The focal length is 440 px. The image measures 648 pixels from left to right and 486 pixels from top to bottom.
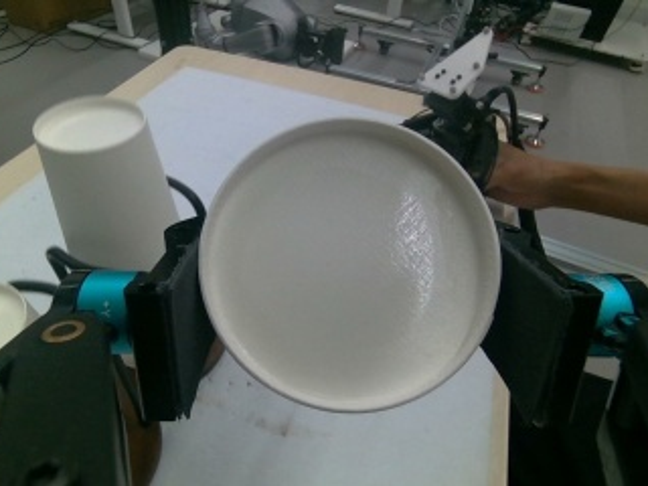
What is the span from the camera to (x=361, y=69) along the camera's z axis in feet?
6.757

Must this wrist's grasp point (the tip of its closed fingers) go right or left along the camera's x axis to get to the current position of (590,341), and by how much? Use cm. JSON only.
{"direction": "right", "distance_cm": 4.2}

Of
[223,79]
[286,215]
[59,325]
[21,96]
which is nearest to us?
[59,325]

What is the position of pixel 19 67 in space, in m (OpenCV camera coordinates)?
(-1.363, -0.784, 1.883)

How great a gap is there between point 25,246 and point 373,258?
0.429m

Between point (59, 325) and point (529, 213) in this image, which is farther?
point (529, 213)

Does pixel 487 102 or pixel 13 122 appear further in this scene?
pixel 13 122

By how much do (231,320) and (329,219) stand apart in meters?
0.028

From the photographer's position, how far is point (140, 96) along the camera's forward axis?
0.617 meters

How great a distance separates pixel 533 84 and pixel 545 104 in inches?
7.28

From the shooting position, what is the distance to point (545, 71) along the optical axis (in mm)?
2300

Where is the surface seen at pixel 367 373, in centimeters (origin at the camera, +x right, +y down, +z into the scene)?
(0.8, 2.5, 8.5)

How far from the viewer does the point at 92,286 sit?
3.20 inches

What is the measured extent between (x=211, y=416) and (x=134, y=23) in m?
2.408

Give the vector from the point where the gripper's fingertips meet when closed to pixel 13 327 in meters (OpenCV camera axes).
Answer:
(-0.139, 0.029, 0.069)

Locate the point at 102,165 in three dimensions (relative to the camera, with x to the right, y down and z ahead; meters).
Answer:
(-0.108, -0.038, 0.208)

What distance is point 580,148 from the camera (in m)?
1.804

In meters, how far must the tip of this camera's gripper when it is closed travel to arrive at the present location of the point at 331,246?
0.025

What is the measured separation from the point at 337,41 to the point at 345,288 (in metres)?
2.073

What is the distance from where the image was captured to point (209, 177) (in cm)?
50.1

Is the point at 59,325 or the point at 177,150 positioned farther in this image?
the point at 177,150

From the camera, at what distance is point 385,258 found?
0.296ft

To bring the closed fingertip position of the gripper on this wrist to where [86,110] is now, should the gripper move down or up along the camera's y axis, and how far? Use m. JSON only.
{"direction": "up", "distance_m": 0.078}

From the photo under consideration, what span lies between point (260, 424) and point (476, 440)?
0.517ft

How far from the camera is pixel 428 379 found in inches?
3.33

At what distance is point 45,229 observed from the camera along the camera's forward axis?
418mm

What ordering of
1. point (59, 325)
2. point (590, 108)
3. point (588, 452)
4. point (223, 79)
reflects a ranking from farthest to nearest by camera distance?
point (590, 108) → point (223, 79) → point (588, 452) → point (59, 325)
